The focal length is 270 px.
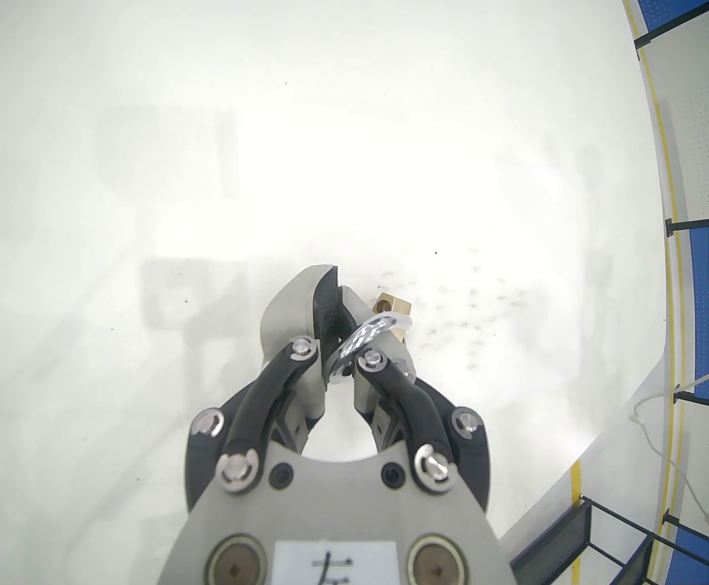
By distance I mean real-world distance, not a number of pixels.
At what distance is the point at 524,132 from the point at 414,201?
13.0 centimetres

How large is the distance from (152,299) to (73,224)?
0.148 feet

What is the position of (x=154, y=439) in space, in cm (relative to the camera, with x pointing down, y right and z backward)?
(7.2, -9.4, -12.5)

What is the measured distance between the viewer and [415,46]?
0.540 feet

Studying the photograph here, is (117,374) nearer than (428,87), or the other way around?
(117,374)

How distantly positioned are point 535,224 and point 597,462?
2.497m

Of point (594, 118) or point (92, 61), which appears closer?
point (92, 61)

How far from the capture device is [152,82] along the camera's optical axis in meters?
0.114

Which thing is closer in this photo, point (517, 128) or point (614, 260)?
point (517, 128)

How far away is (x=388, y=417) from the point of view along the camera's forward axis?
0.076 meters

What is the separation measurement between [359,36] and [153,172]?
0.142 metres

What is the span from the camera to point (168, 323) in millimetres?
124

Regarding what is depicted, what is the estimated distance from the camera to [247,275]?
136mm

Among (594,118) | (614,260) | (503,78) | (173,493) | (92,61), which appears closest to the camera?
(92,61)

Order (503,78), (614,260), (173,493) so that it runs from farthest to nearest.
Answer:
1. (614,260)
2. (503,78)
3. (173,493)

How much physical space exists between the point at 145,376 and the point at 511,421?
275mm

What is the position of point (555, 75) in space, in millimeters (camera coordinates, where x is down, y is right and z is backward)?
(-198, 192, -221)

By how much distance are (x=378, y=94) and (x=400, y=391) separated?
169 millimetres

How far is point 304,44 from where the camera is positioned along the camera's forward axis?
13.9cm

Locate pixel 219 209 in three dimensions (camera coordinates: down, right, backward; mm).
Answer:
(-41, -62, -129)

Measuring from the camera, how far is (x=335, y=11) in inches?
5.66

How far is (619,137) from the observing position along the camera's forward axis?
273 millimetres

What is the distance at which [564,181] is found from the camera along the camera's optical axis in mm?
232
